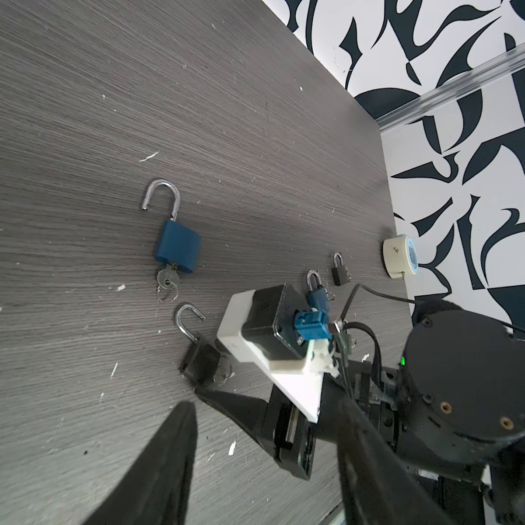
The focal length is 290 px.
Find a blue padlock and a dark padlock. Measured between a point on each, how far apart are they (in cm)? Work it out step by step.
Blue padlock: at (180, 241), depth: about 26.8 cm
Dark padlock: at (206, 365), depth: about 27.0 cm
Offset across the image: about 10.9 cm
Depth offset = 27.0 - 26.8 = 0.2 cm
Distance = sqrt(offset across the image^2 + depth offset^2) = sqrt(10.9^2 + 0.2^2) = 10.9 cm
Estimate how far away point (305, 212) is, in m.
0.461
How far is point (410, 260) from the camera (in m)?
0.630
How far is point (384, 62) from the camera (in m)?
0.686
